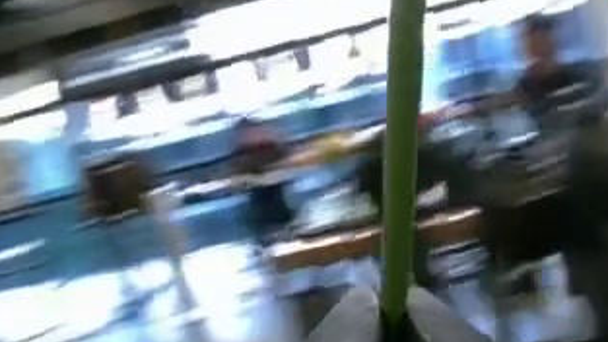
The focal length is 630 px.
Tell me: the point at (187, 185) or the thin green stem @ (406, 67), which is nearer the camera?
thin green stem @ (406, 67)
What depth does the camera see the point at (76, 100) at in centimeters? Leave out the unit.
432
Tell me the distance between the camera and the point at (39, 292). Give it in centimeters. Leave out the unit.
428
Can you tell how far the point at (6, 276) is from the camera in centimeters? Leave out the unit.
429
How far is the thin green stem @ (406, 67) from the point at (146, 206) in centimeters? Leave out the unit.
393
